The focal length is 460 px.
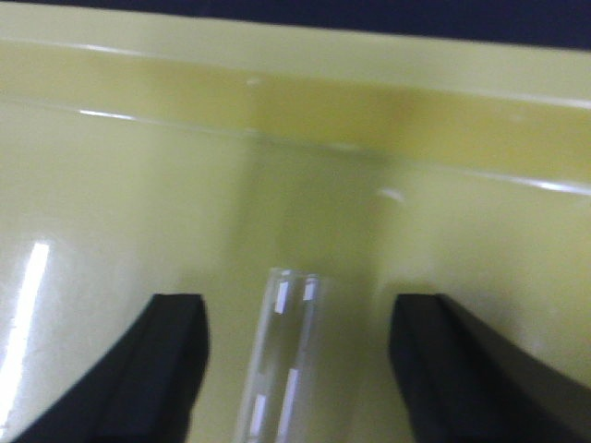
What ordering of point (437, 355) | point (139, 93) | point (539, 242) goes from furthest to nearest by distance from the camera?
point (139, 93)
point (539, 242)
point (437, 355)

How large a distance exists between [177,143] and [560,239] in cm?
12.0

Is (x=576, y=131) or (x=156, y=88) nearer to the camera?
(x=576, y=131)

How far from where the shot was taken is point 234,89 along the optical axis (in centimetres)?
12.9

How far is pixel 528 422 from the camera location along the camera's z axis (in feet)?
0.221

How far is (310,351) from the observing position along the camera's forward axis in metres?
0.136

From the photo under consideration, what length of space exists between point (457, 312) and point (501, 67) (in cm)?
5.7

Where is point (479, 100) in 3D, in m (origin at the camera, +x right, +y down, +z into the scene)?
(0.043, -0.025, 0.107)

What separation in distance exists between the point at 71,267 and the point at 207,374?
0.060 m

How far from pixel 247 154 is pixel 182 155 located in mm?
23

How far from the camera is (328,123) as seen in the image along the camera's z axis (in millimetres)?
131

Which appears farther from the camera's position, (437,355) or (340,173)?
(340,173)

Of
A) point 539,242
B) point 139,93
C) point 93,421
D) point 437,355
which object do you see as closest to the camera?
point 93,421

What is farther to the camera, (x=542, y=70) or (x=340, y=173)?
(x=340, y=173)

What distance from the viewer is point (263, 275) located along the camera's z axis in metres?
0.141

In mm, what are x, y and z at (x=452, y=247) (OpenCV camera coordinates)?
(44, 12, 128)

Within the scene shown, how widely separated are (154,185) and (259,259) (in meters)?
0.046

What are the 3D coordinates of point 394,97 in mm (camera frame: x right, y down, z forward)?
(24, -27, 113)

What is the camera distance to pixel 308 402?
0.137 metres

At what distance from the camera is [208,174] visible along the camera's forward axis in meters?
0.151

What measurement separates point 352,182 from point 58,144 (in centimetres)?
10.9

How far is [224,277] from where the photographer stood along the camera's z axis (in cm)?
14.4

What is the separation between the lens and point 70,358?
15.2 centimetres
